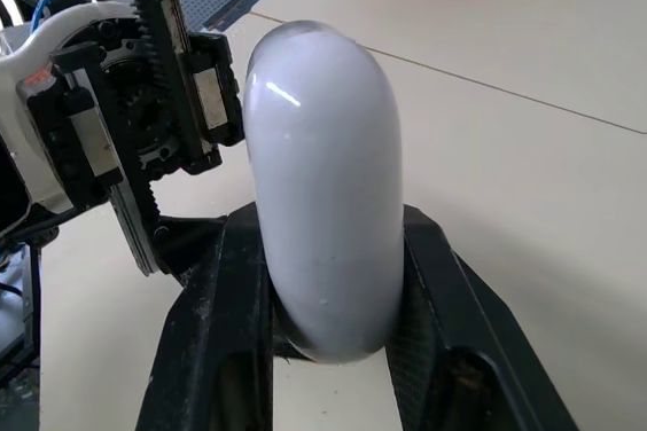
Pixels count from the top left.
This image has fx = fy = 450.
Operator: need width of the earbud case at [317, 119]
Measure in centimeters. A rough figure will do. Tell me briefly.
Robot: Width-wise, the earbud case at [317, 119] comes in at 2 centimeters.
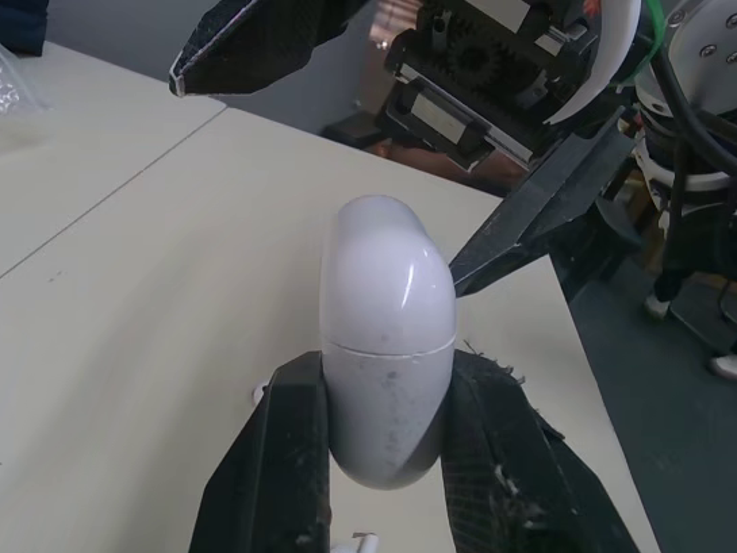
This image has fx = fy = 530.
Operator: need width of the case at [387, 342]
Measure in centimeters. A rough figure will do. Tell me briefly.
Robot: Width-wise, the case at [387, 342] comes in at 2 centimeters.
